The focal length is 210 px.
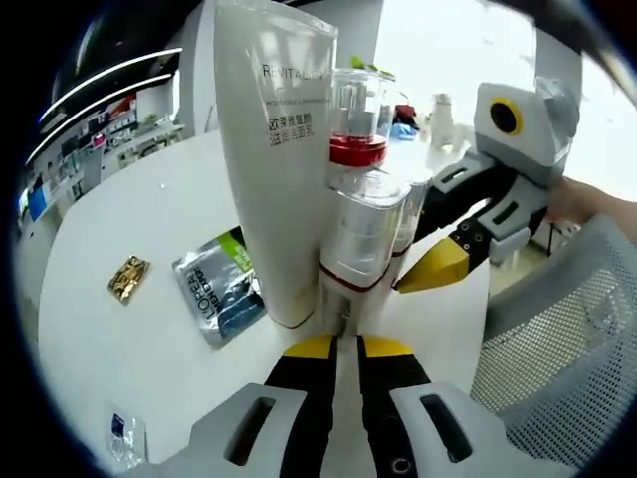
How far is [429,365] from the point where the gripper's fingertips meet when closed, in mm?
84

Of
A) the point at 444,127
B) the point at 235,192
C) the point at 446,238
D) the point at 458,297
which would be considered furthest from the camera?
the point at 444,127

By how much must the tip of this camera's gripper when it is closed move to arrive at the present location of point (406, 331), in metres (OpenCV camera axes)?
(0.058, 0.021, 0.033)

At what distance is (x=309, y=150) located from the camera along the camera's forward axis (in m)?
0.068

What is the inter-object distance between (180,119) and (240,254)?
9.854ft

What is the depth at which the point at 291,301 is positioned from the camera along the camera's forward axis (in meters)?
0.105

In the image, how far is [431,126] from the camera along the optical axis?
758 millimetres

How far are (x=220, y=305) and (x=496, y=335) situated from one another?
0.877ft

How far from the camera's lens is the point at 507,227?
9.9 centimetres

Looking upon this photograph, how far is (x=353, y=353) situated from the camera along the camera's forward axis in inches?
5.56

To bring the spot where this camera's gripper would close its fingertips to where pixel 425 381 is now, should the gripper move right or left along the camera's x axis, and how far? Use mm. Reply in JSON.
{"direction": "right", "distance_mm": 33}

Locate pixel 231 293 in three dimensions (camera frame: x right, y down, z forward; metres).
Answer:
(-0.095, 0.043, 0.165)

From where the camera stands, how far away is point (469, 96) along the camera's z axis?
137.4cm

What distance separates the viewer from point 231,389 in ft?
0.347

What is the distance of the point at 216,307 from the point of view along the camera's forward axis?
6.01 inches

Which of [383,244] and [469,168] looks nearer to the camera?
[383,244]

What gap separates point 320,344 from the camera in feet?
0.316

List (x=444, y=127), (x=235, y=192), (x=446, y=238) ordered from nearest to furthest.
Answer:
(x=235, y=192) → (x=446, y=238) → (x=444, y=127)

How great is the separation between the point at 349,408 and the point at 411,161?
1.896 ft

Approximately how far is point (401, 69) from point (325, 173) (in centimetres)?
238.4

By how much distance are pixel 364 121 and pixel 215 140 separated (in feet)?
2.589

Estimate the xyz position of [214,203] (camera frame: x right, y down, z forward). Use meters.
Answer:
(-0.192, -0.063, 0.278)

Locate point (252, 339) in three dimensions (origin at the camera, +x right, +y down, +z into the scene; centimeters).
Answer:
(-6.7, 7.2, 13.9)

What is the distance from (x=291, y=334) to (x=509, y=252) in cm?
15.4

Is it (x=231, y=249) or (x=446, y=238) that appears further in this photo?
(x=231, y=249)

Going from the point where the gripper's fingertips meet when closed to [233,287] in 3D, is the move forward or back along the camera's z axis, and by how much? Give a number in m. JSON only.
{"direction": "forward", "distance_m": 0.046}
